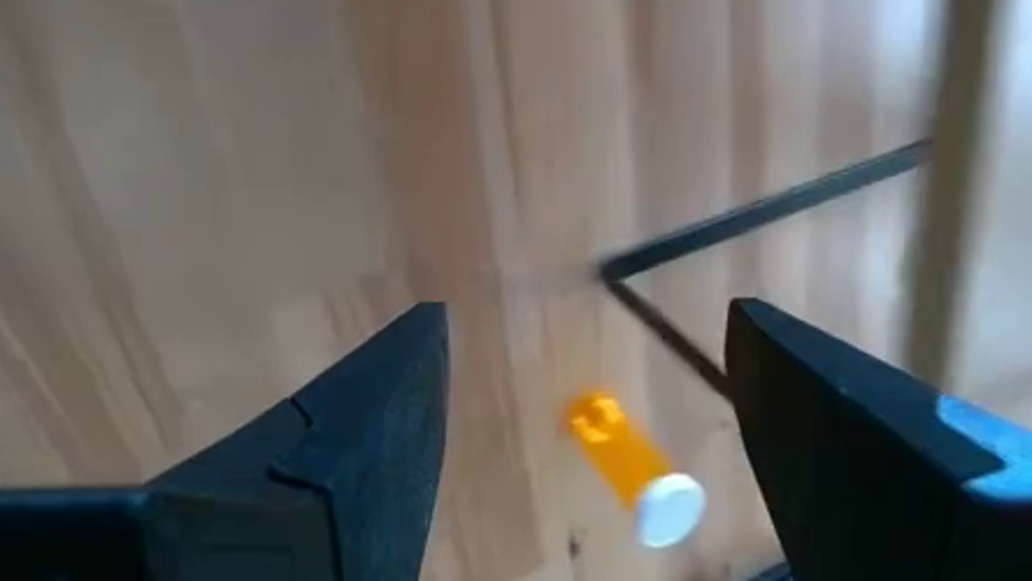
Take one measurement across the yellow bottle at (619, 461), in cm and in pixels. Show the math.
Actual span: about 6.7 cm
Endpoints: (569, 409), (689, 532)
Span in the image = sqrt((689 - 569)^2 + (532 - 409)^2) = 172 px
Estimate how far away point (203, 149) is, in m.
0.209
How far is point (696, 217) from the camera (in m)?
0.298
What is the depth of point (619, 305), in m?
0.297
